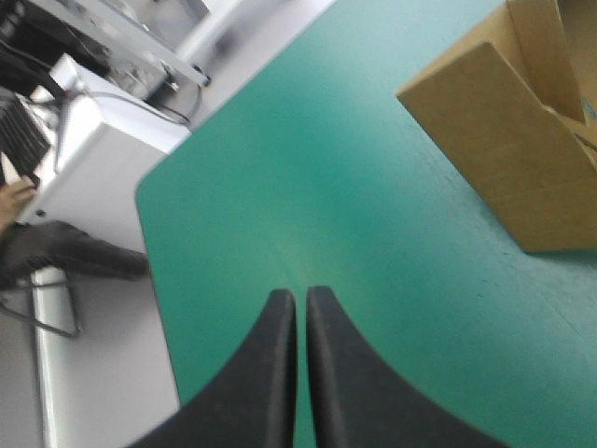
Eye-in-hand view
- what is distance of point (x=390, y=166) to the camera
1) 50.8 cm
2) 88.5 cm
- 1)
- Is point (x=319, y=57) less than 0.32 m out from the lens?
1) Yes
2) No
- 2)
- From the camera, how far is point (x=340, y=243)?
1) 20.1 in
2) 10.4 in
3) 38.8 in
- 1)
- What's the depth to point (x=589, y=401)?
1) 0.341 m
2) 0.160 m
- 1)
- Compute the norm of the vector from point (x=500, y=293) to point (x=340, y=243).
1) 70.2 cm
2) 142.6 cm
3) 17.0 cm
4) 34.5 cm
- 3)
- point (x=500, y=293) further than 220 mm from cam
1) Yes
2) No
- 1)
